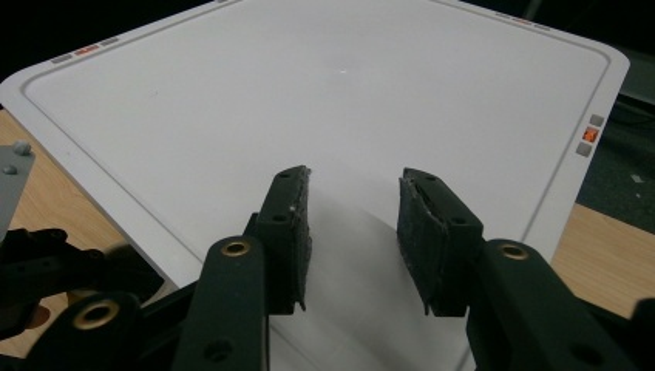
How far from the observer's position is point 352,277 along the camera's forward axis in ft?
0.346

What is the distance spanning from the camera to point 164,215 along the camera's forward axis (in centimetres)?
11.7

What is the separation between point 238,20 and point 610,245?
37.6 centimetres

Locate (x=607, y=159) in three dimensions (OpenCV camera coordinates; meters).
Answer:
(1.109, -0.099, 1.315)

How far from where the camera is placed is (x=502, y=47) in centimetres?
20.5

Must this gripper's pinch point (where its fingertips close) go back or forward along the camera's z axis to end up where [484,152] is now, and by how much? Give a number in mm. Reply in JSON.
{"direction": "forward", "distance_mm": 31}

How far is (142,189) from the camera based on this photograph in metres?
0.125

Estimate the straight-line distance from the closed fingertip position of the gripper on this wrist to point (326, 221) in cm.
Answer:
1.1

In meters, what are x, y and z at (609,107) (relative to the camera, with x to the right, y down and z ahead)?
(0.139, -0.038, 0.164)

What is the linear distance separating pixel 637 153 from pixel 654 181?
155mm

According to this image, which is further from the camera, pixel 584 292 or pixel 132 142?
pixel 584 292

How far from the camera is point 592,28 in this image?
131.4 centimetres

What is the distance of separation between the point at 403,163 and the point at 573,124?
89mm

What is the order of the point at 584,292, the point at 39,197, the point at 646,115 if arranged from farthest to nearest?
1. the point at 646,115
2. the point at 39,197
3. the point at 584,292

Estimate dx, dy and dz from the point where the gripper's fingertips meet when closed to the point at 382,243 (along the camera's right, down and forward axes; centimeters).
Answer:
(0.8, 1.1, -1.3)

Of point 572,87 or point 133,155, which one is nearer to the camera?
point 133,155

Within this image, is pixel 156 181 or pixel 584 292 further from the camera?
pixel 584 292

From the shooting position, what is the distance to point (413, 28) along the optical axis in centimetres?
21.8

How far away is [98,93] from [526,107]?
8.30 inches

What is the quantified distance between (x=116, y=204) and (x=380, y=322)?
9.6 centimetres

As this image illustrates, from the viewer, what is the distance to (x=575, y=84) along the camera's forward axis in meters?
0.180

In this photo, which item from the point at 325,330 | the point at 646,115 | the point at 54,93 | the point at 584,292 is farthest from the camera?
the point at 646,115

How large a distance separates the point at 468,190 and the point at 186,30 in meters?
0.191

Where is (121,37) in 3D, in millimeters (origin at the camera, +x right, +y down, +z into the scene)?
(-123, -88, 199)

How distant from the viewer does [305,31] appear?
211mm

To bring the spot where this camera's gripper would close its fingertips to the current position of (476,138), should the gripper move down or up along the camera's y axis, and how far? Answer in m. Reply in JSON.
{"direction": "up", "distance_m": 0.027}

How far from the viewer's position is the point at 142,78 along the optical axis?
17.3 cm
